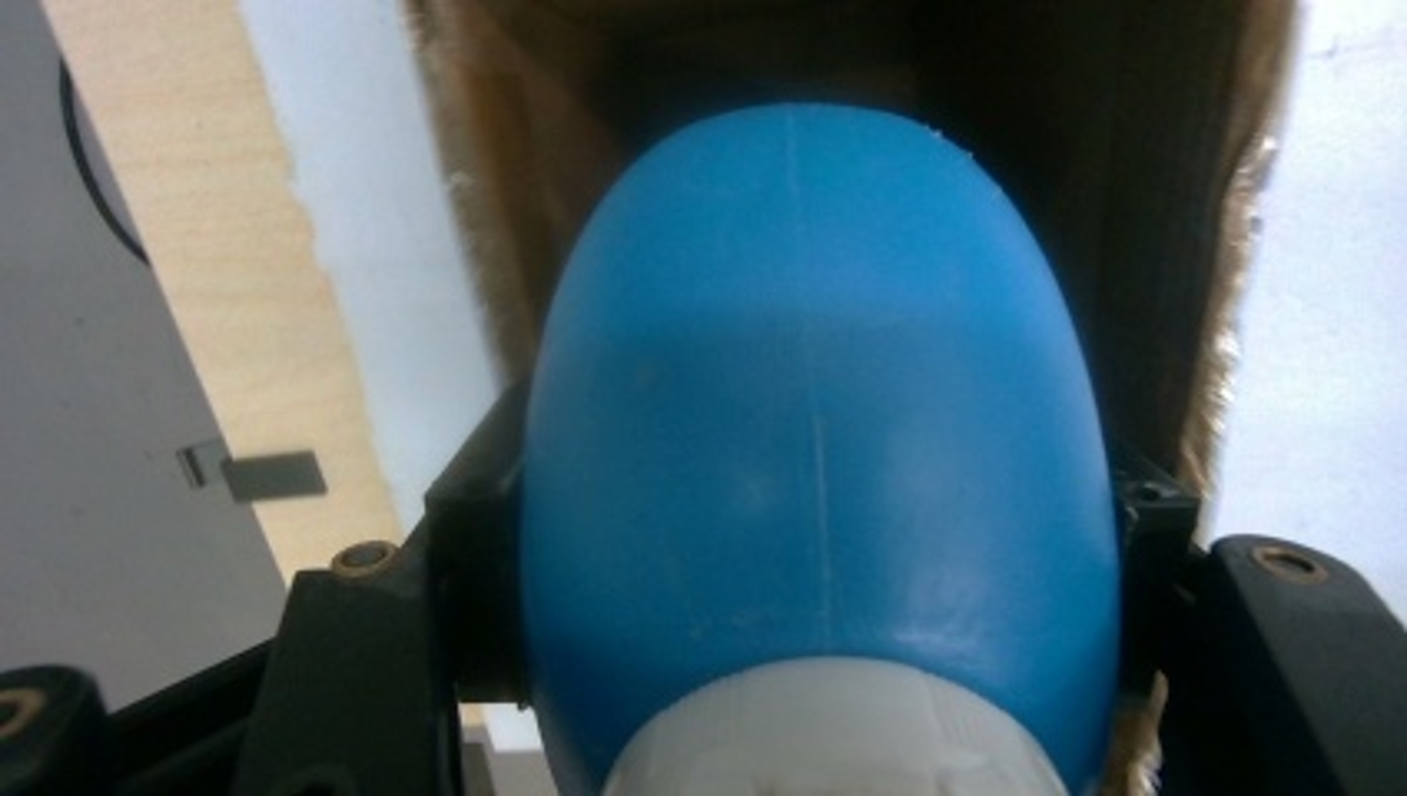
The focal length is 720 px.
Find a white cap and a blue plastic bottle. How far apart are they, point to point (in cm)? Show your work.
White cap: pixel (817, 724), depth ≈ 5.4 cm
Blue plastic bottle: pixel (817, 475), depth ≈ 6.4 cm
Difference across the image ≈ 1.8 cm
Depth difference = 6.4 − 5.4 = 1.0 cm
Straight-line distance = √(difference across the image² + depth difference²) = √(1.8² + 1.0²) = 2.1 cm
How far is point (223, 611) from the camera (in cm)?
117.5
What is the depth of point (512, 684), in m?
0.08
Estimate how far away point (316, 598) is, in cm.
6.6
